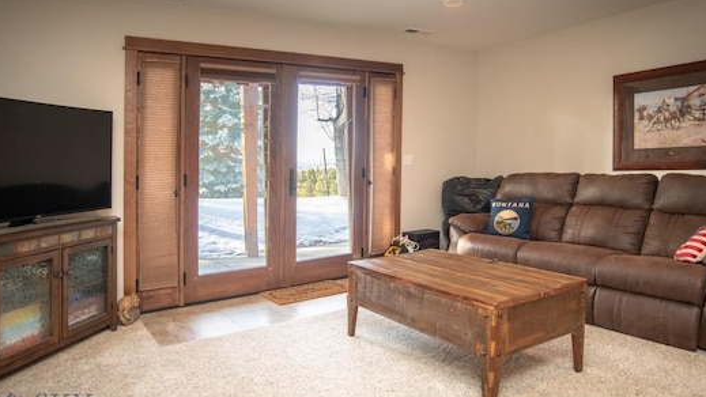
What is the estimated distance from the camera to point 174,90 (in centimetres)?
395

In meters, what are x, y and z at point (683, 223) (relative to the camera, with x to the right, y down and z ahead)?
(2.43, 0.18, 3.49)

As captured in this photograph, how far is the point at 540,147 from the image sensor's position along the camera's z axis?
5152mm

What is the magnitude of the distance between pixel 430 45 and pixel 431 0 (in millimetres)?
1465

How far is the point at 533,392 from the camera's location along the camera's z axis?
2387mm

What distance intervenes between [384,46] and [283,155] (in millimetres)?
1642

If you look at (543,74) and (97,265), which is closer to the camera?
(97,265)

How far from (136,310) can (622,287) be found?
3470mm

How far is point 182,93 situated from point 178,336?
75.8 inches

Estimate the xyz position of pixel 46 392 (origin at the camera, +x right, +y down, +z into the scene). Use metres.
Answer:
(-1.55, 0.98, 2.47)

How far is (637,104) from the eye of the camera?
4.30 meters

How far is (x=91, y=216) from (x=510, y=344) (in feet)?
9.98

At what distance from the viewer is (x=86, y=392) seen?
2.46 meters

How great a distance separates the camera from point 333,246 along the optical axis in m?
4.91

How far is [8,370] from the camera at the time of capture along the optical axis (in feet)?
8.61

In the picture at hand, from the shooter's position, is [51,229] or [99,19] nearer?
[51,229]

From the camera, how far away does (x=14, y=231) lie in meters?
2.68

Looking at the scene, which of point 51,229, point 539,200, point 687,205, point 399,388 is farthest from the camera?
point 539,200

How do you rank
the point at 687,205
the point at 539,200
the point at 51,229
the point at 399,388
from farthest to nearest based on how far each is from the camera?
the point at 539,200
the point at 687,205
the point at 51,229
the point at 399,388

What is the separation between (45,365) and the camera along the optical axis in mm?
2810

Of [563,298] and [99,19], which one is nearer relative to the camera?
[563,298]

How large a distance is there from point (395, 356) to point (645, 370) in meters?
1.38

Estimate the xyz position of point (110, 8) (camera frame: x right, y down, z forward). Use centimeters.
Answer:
(-185, -145, 372)
